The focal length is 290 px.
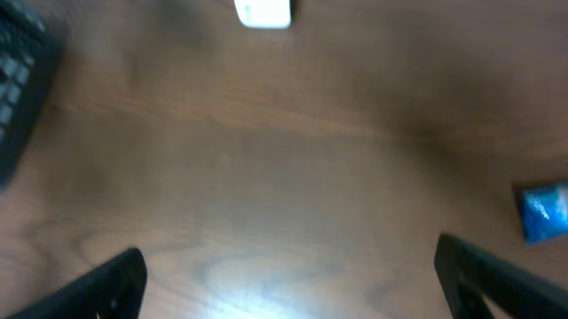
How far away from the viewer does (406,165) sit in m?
0.40

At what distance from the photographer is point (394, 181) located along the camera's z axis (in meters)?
0.40

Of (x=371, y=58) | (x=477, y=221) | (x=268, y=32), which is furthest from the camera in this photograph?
(x=268, y=32)

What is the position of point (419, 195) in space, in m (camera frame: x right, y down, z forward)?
(0.186, 0.050, 0.386)

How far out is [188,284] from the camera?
402mm

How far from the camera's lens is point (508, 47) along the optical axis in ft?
1.38

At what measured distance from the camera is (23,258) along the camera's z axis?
45.0 cm

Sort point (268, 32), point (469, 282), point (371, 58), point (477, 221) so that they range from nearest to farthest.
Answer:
1. point (469, 282)
2. point (477, 221)
3. point (371, 58)
4. point (268, 32)

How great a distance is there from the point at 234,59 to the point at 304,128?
0.569 feet

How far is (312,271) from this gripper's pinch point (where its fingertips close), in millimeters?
313

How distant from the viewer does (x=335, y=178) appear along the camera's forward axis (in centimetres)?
40.9

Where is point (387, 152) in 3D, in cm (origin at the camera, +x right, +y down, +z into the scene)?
(15.0, -0.8, 40.7)

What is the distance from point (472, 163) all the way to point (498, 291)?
1.258ft

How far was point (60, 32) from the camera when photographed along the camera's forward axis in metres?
0.56

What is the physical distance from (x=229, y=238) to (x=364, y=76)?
316 millimetres

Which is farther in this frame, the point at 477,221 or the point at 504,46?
the point at 504,46

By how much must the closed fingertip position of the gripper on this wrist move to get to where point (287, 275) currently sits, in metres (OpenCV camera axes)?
(0.008, 0.122, 0.291)

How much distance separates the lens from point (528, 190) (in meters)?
0.37

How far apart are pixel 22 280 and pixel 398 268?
556mm

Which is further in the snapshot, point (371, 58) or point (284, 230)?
point (371, 58)

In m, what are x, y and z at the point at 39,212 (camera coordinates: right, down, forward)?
(-0.396, 0.088, 0.466)

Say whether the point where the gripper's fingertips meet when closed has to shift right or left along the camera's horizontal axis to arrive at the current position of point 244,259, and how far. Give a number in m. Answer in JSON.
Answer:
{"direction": "left", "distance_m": 0.051}

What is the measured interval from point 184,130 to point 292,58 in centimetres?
21.2

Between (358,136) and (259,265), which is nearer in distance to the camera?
(259,265)

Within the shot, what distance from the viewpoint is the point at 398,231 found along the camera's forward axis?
1.243 feet

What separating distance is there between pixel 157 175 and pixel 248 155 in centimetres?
15.0

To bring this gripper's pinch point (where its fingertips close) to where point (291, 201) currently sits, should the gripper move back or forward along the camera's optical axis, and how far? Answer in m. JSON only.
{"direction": "forward", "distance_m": 0.315}
